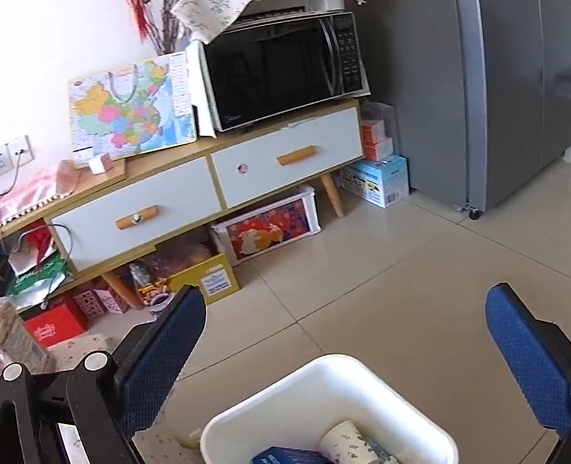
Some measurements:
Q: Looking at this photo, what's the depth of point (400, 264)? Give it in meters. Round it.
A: 0.92 m
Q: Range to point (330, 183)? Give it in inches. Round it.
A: 44 in
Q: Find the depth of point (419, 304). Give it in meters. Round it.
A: 0.78 m
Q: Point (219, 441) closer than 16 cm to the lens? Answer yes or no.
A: no
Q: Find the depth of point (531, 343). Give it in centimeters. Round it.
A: 7 cm
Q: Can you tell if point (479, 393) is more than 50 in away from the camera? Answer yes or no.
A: no
